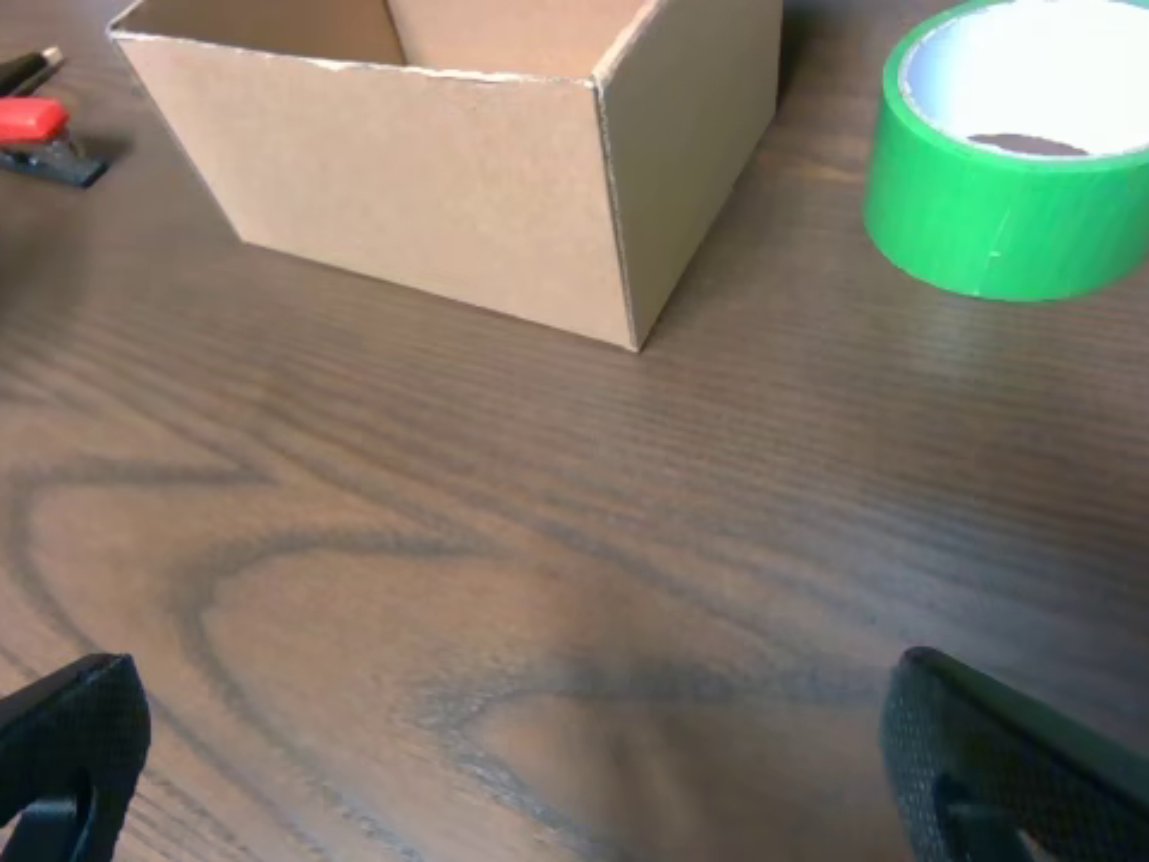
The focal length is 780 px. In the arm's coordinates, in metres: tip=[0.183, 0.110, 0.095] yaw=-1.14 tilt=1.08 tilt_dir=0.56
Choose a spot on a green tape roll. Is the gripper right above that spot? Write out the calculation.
Green tape roll: pixel (1059, 99)
Going straight down, the gripper lands at: (617, 848)
Offset right in the picture ≈ 0.169 m
Offset up in the picture ≈ 0.215 m
Picture right, in the arm's axes = (cos(yaw), sin(yaw)) = (cos(-1.14), sin(-1.14)) = (0.418, -0.909)
Picture up, in the arm's axes = (-sin(yaw), cos(yaw)) = (0.909, 0.418)
Move = offset right · picture right + offset up · picture up = 0.169 · (0.418, -0.909) + 0.215 · (0.909, 0.418) = (0.266, -0.064) m
New position = tip + move = (0.183, 0.110) + (0.266, -0.064) = (0.449, 0.046) m
Length of the move = √(0.266² + (-0.064)²) = 0.274 m
Lined up (within 0.02 m)? 0.274 ≥ 0.02, so no
